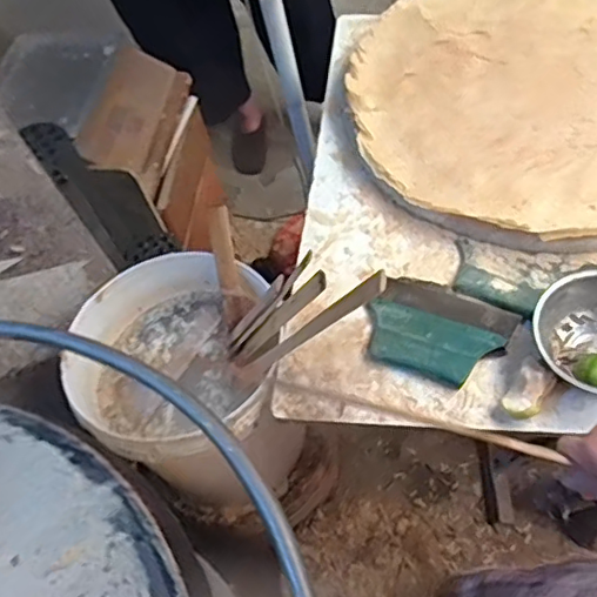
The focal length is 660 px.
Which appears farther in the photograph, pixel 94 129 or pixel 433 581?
pixel 94 129

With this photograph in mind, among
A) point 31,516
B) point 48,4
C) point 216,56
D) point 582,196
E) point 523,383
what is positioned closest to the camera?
point 31,516

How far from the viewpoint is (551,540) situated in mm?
1259

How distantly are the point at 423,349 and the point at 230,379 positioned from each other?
0.296 metres

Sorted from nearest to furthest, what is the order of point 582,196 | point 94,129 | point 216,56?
point 582,196 → point 94,129 → point 216,56

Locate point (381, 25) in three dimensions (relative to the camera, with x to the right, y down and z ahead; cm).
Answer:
(14.5, -46.4, 111.1)

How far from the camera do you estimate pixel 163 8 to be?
1.659 metres

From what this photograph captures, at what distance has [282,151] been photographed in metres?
1.943

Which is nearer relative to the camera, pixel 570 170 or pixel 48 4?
pixel 570 170

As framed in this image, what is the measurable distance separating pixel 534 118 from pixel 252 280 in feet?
1.606

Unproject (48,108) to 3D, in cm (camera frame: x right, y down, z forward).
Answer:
(-47.3, -36.8, 136.2)

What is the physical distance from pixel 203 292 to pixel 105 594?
520 millimetres

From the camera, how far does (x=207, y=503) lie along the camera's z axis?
1.082m

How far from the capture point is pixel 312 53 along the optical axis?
168.1 centimetres

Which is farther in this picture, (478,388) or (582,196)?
(582,196)

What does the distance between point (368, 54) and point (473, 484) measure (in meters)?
0.872

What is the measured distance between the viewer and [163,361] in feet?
3.160

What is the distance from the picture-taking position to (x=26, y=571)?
0.572 meters

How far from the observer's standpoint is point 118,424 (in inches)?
36.66

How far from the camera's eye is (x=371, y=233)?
36.98 inches

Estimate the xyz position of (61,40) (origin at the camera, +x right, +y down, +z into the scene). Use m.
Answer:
(-0.492, -0.549, 1.493)

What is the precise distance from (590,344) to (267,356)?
1.318 ft

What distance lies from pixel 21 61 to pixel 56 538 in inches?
45.52
